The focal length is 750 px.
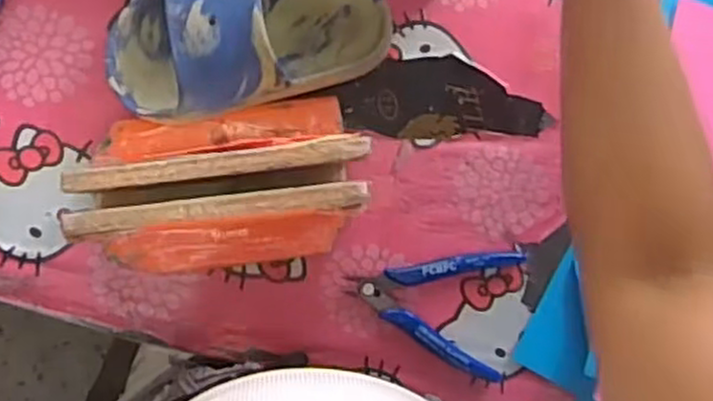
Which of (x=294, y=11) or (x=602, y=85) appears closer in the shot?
(x=602, y=85)

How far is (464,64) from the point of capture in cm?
51.5

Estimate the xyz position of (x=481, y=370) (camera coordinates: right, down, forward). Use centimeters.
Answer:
(8.5, 11.6, 51.0)

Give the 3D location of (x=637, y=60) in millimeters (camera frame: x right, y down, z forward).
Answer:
(142, -71, 380)

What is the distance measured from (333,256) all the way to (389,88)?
4.70 inches

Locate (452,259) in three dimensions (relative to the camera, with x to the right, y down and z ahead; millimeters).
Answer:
(64, 40, 503)

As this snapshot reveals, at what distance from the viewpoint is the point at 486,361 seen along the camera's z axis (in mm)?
523

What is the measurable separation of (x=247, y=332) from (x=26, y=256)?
0.149 metres

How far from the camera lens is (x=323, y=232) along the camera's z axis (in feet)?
1.592

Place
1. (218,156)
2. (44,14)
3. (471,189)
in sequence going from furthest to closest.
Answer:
1. (471,189)
2. (44,14)
3. (218,156)

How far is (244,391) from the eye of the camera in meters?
0.396

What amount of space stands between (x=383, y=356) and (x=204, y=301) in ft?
0.412

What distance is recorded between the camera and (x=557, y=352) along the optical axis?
0.528 m

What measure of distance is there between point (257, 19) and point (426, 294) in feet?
0.712

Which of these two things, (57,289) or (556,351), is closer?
(57,289)

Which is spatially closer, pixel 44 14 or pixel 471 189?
pixel 44 14

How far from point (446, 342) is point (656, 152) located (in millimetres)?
199

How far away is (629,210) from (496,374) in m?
0.178

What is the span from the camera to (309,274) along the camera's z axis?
19.45 inches

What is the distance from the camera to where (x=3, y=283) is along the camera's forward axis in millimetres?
461

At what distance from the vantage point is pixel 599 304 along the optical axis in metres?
0.389

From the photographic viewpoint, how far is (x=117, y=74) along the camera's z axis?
45.1cm

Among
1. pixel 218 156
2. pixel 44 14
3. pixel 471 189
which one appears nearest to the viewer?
pixel 218 156
